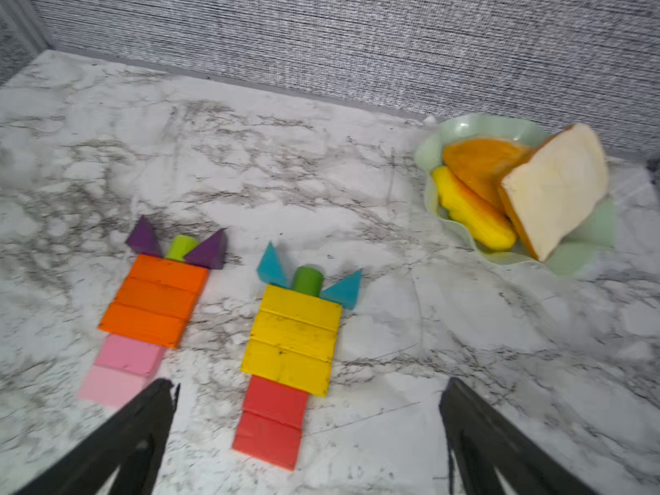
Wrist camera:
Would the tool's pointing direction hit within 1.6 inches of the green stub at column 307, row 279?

No

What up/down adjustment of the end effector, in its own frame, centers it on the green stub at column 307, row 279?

The TCP, moving up or down in gripper coordinates to center on the green stub at column 307, row 279, needs to go 4 inches down.

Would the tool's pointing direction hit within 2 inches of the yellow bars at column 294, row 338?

No

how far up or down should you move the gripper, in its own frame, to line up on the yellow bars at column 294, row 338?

It's 5 inches down.

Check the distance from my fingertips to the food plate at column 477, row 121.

Roughly 17 inches.

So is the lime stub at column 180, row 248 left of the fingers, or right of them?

From what I can see, left.

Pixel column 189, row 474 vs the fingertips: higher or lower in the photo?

Pixel column 189, row 474 is lower in the photo.

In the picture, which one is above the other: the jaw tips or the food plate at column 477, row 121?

In the picture, the food plate at column 477, row 121 is above the jaw tips.

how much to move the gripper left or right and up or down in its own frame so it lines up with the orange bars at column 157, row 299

It's 7 inches to the left and 4 inches down in the gripper's frame.

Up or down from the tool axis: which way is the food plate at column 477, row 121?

For pointing at the food plate at column 477, row 121, the required vertical shift in the gripper frame is up.

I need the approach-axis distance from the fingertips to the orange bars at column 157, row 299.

Estimated 8 inches.

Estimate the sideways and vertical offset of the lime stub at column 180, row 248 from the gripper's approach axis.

The sideways and vertical offset from the gripper's axis to the lime stub at column 180, row 248 is 7 inches to the left and 3 inches down.

